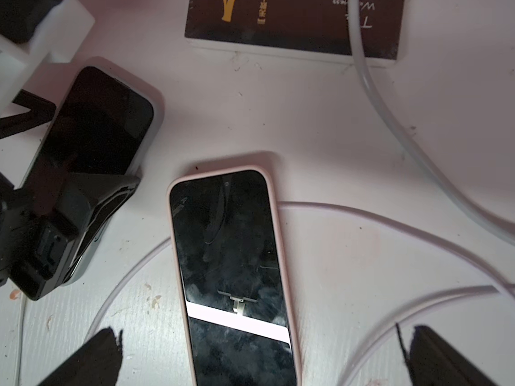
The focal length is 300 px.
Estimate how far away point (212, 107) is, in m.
0.226
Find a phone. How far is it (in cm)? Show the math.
Location: (227, 241)
Endpoints: (181, 295), (287, 280)
Size in the image = sqrt((287 - 181)^2 + (295 - 280)^2) = 107 px
Real size ≈ 7.4 cm
Depth = focal length * real size / size in the image = 300 * 7.4 / 107 = 20.7 cm
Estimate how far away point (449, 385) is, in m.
0.074
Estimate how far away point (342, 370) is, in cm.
20.8
